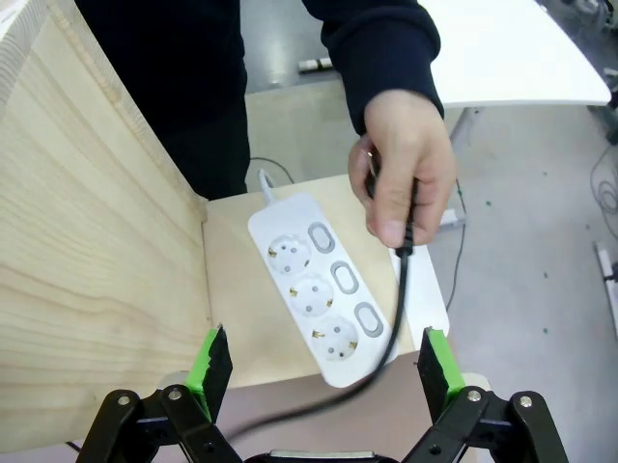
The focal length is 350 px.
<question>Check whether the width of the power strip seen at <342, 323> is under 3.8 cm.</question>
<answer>No</answer>
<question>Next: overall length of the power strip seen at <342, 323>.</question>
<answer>~17.6 cm</answer>
